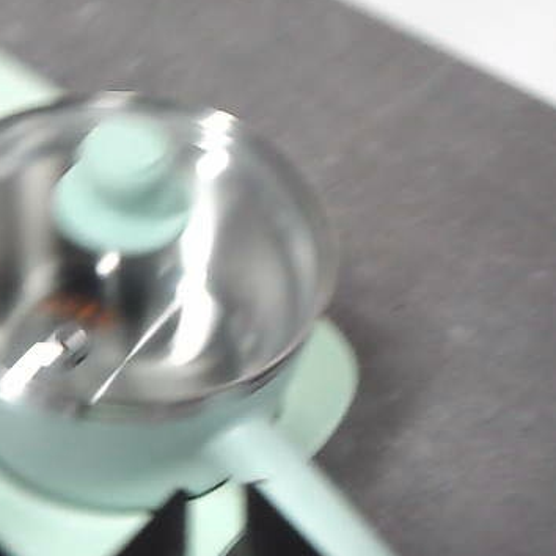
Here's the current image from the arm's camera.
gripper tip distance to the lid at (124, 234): 13.8 cm
